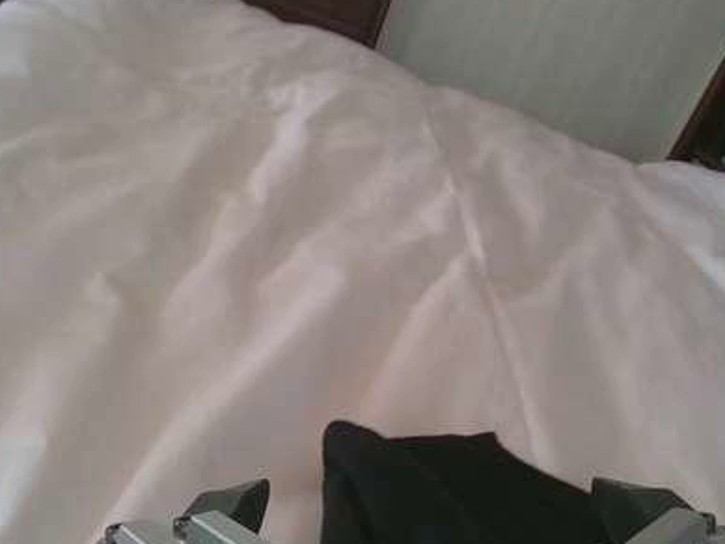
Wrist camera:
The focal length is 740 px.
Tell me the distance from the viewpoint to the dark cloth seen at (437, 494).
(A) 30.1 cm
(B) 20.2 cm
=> (A)
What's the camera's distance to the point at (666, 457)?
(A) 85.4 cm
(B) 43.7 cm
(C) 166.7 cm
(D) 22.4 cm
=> (B)
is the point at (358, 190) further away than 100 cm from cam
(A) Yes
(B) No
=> (B)
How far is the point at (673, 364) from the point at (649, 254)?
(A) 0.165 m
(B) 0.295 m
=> (B)
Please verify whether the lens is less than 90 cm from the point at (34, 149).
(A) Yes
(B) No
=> (A)
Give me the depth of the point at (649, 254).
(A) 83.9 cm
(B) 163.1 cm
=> (A)
